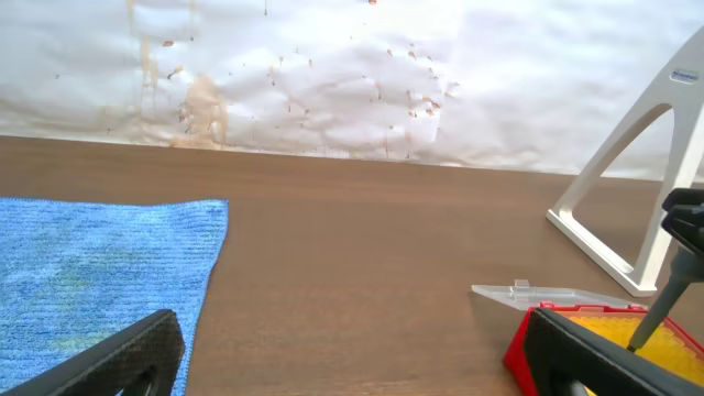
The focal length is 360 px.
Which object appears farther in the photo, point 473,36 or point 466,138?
point 466,138

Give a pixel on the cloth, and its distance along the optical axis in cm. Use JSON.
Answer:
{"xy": [95, 274], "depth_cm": 31.5}

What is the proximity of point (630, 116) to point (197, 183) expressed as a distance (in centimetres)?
54.5

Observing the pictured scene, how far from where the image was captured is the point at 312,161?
59.5 centimetres

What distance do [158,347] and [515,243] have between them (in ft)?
1.491

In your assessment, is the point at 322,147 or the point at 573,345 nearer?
the point at 573,345

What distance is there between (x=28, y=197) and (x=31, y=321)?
21.0 cm

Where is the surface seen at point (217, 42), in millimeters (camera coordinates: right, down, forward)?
(-185, -229, 517)

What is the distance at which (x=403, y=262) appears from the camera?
15.55 inches

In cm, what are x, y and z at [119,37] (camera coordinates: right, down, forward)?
(-31.6, -22.7, 49.8)

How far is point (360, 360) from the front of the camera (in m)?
0.280

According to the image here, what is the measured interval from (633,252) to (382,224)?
344mm

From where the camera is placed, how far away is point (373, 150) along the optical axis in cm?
62.6

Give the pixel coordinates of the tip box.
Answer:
[619, 340]

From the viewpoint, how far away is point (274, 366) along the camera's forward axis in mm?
266

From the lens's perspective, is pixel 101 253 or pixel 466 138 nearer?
pixel 101 253

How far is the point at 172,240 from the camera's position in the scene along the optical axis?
1.214 feet

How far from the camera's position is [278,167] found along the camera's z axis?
55.7 cm

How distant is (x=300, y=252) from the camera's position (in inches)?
15.22
